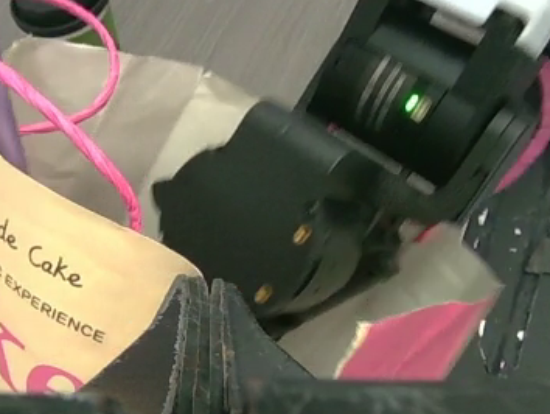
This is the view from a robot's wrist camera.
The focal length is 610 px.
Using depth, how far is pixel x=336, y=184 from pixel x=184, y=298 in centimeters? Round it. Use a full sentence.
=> The distance from pixel x=336, y=184 to pixel x=184, y=298 is 8 centimetres.
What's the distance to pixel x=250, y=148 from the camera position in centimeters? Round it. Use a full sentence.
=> From the look of it, pixel x=250, y=148 is 19 centimetres from the camera.
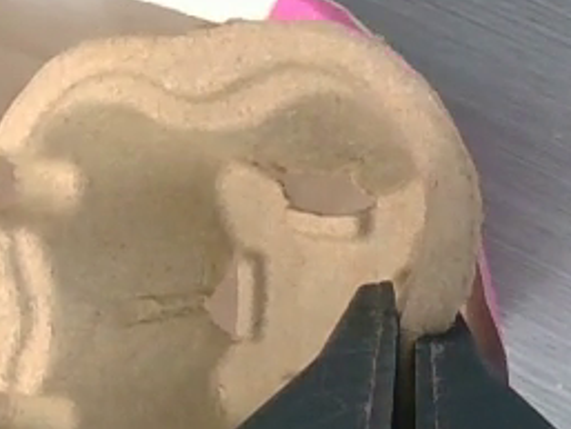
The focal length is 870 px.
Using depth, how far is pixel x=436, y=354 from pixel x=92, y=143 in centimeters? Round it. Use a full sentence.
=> The distance from pixel x=436, y=354 to pixel x=92, y=143 is 9 centimetres.
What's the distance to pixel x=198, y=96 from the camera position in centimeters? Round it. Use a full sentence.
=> From the look of it, pixel x=198, y=96 is 15 centimetres from the camera.
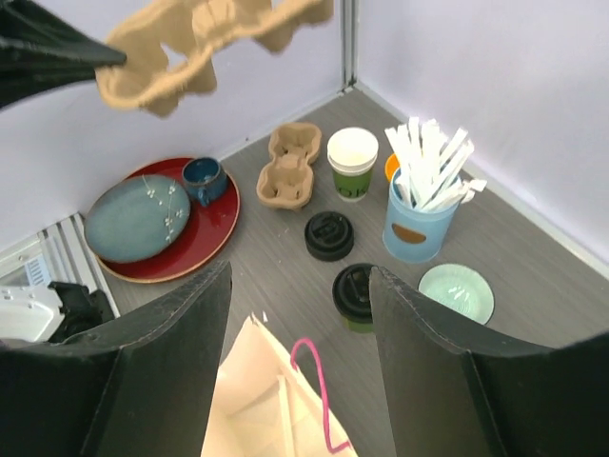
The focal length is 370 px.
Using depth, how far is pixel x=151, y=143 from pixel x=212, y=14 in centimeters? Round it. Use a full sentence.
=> The distance from pixel x=151, y=143 to pixel x=212, y=14 is 57 centimetres.
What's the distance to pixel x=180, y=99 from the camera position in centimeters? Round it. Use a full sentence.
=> From the look of it, pixel x=180, y=99 is 30 centimetres from the camera.
